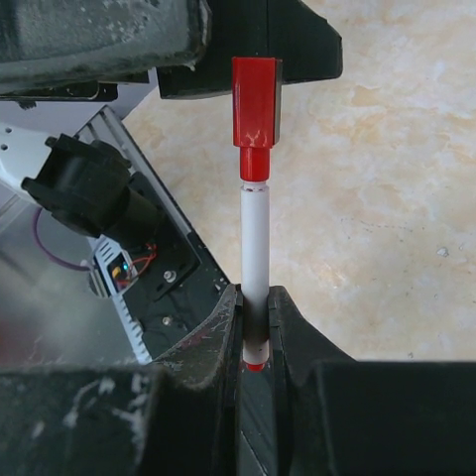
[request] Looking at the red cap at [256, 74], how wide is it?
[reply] 1.2 centimeters.
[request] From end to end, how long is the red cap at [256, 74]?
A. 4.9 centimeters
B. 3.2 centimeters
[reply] B. 3.2 centimeters
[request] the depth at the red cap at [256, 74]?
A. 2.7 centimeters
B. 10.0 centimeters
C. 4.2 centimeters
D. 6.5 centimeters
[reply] B. 10.0 centimeters
